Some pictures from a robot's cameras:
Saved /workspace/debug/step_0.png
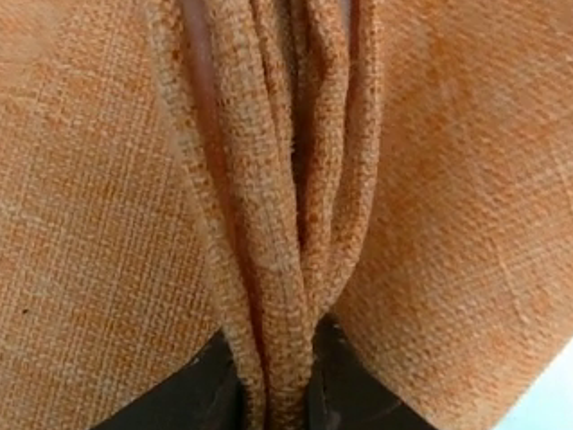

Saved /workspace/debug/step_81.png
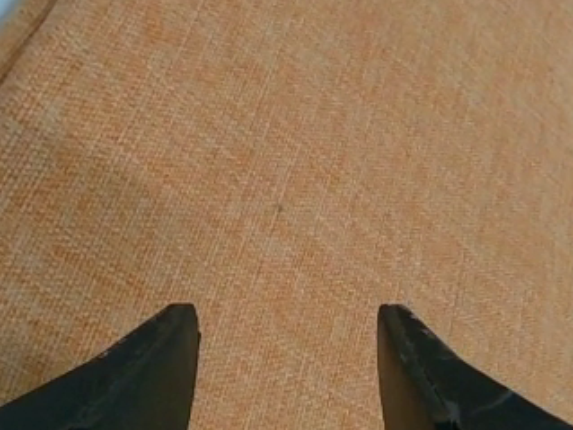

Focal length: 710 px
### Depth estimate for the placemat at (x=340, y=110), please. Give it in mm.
The image puts the placemat at (x=340, y=110) at a depth of 266 mm.

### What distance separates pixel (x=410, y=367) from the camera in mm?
Seen from the camera, pixel (x=410, y=367) lies at a depth of 106 mm.

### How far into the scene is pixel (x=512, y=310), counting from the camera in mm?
In this image, the depth of pixel (x=512, y=310) is roughly 291 mm.

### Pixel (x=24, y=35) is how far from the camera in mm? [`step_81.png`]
Pixel (x=24, y=35) lies at roughly 202 mm from the camera.

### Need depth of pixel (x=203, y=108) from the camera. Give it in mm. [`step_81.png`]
Pixel (x=203, y=108) has a depth from the camera of 230 mm.

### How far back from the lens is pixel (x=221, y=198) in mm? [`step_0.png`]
Pixel (x=221, y=198) is at a depth of 119 mm.

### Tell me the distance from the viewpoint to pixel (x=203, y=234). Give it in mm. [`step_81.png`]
Seen from the camera, pixel (x=203, y=234) lies at a depth of 218 mm.

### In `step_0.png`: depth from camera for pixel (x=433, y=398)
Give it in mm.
The camera sees pixel (x=433, y=398) at a depth of 143 mm.

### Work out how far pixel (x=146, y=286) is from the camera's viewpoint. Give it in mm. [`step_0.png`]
Pixel (x=146, y=286) appears at a camera distance of 166 mm.

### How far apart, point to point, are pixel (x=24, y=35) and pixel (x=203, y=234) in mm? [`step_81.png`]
The real-world distance between pixel (x=24, y=35) and pixel (x=203, y=234) is approximately 76 mm.

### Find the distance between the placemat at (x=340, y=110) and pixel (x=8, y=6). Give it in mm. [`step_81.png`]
Between the placemat at (x=340, y=110) and pixel (x=8, y=6), the distance is 118 mm.

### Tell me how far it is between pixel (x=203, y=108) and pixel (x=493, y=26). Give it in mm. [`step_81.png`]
Going straight from pixel (x=203, y=108) to pixel (x=493, y=26) covers 174 mm.

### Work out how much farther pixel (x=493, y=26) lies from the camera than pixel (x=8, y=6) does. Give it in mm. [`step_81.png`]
Relative to pixel (x=8, y=6), pixel (x=493, y=26) is further back by 124 mm.

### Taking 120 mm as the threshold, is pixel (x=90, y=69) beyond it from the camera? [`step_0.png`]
Yes

